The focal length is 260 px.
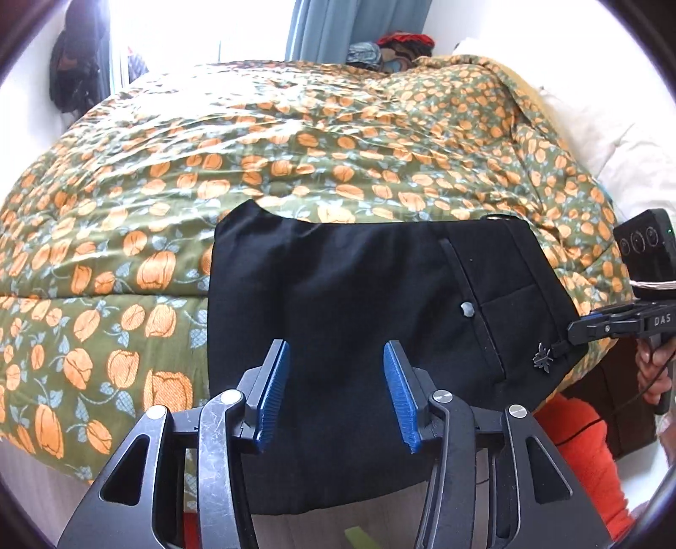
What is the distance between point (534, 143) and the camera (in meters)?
0.555

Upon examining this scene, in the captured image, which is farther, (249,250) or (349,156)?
(349,156)

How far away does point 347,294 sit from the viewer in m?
0.212

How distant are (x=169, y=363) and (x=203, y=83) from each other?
106.6 cm

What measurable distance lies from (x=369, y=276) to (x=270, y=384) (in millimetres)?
150

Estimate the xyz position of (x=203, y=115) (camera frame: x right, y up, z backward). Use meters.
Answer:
(-0.322, 0.406, -0.486)

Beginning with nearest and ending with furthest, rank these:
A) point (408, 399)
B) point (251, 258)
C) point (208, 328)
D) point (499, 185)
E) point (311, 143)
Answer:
point (408, 399), point (208, 328), point (251, 258), point (311, 143), point (499, 185)

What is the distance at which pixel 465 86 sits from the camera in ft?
2.408

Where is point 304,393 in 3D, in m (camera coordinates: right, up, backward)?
(-0.021, -0.079, -0.168)

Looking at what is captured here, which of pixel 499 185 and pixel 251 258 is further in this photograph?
pixel 499 185

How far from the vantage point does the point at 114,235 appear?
0.787 feet

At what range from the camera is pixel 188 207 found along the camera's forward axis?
0.296 m

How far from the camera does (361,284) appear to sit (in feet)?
0.714

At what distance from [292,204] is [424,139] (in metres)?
0.479

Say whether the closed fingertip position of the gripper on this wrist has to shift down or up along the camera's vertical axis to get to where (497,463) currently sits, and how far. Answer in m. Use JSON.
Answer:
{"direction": "down", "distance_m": 0.021}

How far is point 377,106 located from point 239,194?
0.668 meters

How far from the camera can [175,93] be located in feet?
2.030

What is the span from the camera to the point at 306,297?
0.687 ft

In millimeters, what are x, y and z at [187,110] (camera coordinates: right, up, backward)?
(-397, 460, -508)

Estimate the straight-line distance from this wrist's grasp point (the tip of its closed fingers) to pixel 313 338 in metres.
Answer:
0.064

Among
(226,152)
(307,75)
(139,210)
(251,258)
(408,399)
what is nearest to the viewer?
(408,399)

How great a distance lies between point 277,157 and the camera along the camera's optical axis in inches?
15.65

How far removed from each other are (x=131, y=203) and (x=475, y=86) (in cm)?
117.9

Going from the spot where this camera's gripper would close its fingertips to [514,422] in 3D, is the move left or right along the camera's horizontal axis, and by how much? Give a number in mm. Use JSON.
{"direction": "right", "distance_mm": 57}

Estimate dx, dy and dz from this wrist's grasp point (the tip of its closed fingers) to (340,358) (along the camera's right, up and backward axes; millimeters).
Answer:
(5, -23, -56)

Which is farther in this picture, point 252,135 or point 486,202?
point 486,202

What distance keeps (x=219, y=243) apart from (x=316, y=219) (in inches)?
4.81
